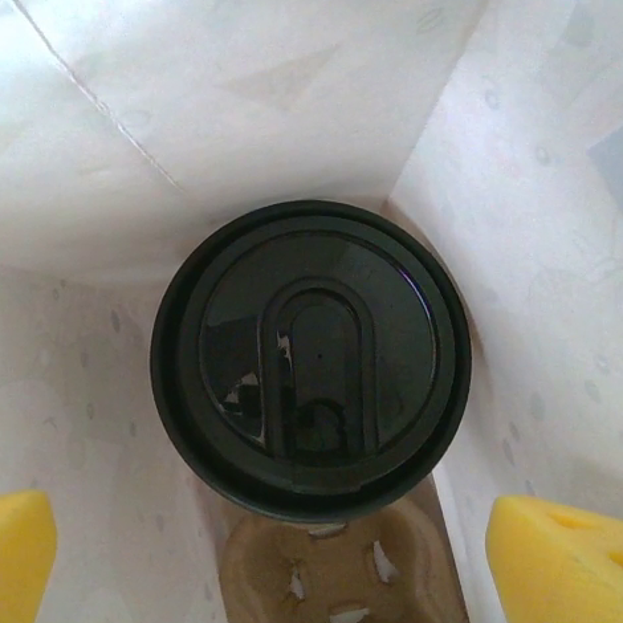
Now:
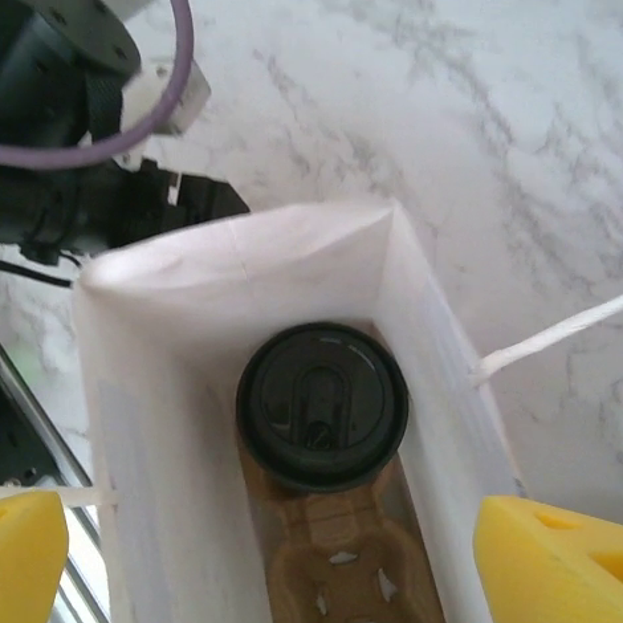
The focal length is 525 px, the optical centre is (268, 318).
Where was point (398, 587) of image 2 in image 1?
[401, 573]
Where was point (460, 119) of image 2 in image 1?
out of view
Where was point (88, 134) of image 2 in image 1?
moved
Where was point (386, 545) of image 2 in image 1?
[389, 520]
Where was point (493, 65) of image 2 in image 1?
out of view
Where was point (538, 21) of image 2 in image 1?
out of view
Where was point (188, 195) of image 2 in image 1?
out of view
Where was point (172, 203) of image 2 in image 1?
out of view
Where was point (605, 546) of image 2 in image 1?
on the gripper
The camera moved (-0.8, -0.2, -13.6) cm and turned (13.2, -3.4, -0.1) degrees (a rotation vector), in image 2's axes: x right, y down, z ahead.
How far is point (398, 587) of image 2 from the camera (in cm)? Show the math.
Match in image 1: (401, 573)
Lens distortion: small
With the camera's turn undone = (401, 573) rotated by (-13.2, 3.4, 0.1) degrees = (459, 752)
Parallax in y = 752 - 587 = 165 px
Pixels from centre = 752 - 318 = 434 px
Depth = (focal length * move down - pixels from centre * move ahead) / parallax = (525 * (-0.2) - 434 * (-13.6)) / 165 = (-105 - (-5902.4)) / 165 = 5797.4 / 165 = 35.1 cm
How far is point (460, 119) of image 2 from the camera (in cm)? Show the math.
Match in image 1: out of view, so can't triangulate
Depth: about 47.2 cm
